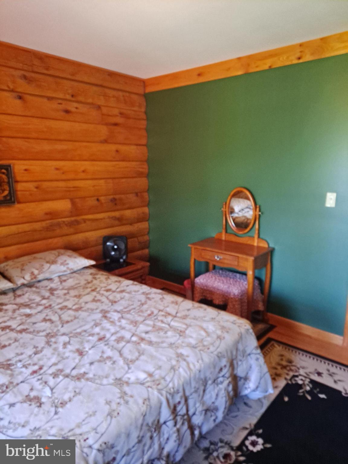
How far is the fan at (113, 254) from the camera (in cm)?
351.6
